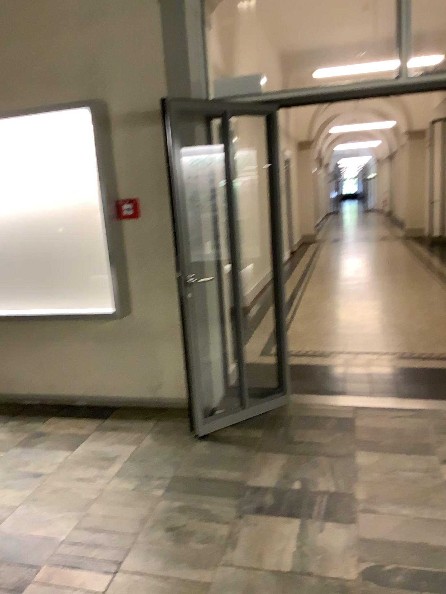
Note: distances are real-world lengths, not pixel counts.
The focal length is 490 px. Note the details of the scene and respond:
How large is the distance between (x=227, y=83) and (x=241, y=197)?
0.80 metres

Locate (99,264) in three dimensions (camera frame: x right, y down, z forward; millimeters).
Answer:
(-889, -189, 3586)

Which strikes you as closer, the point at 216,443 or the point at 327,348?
the point at 216,443

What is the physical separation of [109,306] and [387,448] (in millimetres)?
2104

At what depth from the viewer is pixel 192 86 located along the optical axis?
322 cm

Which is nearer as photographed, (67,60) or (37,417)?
(67,60)

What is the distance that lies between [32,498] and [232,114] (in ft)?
8.38

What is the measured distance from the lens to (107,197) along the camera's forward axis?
339cm

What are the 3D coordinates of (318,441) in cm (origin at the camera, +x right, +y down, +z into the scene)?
(61, 95, 311)

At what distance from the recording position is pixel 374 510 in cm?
240

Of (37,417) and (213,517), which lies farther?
(37,417)

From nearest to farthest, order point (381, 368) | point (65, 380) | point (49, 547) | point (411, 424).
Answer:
point (49, 547)
point (411, 424)
point (65, 380)
point (381, 368)

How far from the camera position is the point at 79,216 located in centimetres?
354

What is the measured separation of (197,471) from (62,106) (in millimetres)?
2597

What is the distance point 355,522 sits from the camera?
232 centimetres

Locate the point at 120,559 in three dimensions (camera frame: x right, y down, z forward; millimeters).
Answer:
(-450, 1196, 2191)

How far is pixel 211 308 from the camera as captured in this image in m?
3.66

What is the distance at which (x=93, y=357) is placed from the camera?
3771 mm

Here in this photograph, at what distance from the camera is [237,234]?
136 inches

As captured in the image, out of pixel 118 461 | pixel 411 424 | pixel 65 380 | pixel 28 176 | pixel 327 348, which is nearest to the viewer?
pixel 118 461

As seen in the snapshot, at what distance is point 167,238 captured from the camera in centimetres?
347

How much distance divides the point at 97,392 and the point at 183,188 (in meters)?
1.71

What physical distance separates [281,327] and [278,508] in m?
1.36
